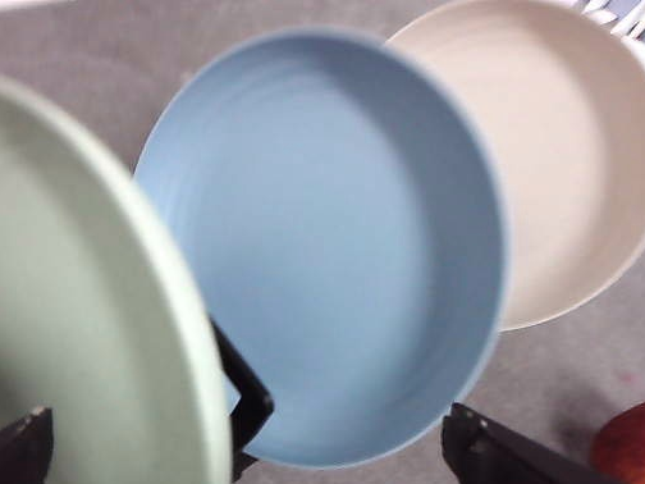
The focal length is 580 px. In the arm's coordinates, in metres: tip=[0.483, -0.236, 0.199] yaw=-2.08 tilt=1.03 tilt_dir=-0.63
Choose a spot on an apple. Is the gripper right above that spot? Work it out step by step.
Apple: pixel (621, 447)
Going straight down, the gripper lands at: (233, 462)
Gap right in the image ≈ 0.248 m
Gap up in the image ≈ 0.083 m
Image right, in the arm's axes = (cos(yaw), sin(yaw)) = (cos(-2.08), sin(-2.08)) = (-0.487, -0.873)
Image up, in the arm's axes = (-sin(yaw), cos(yaw)) = (0.873, -0.487)
Move = gap right × image right + gap up × image up = 0.248 × (-0.487, -0.873) + 0.083 × (0.873, -0.487) = (-0.048, -0.257) m
Target = tip + move = (0.483, -0.236) + (-0.048, -0.257) = (0.435, -0.493) m
Length of the move = √((-0.048)² + (-0.257)²) = 0.261 m
Lined up (within 0.02 m)? 0.261 ≥ 0.02, so no
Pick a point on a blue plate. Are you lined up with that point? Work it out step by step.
Blue plate: pixel (323, 186)
Going straight down, the gripper lands at: (233, 462)
Gap right in the image ≈ 0.047 m
Gap up in the image ≈ 0.157 m
Image right, in the arm's axes = (cos(yaw), sin(yaw)) = (cos(-2.08), sin(-2.08)) = (-0.487, -0.873)
Image up, in the arm's axes = (-sin(yaw), cos(yaw)) = (0.873, -0.487)
Move = gap right × image right + gap up × image up = 0.047 × (-0.487, -0.873) + 0.157 × (0.873, -0.487) = (0.114, -0.117) m
Target = tip + move = (0.483, -0.236) + (0.114, -0.117) = (0.597, -0.353) m
Length of the move = √(0.114² + (-0.117)²) = 0.163 m
Lined up (within 0.02 m)? 0.163 ≥ 0.02, so no
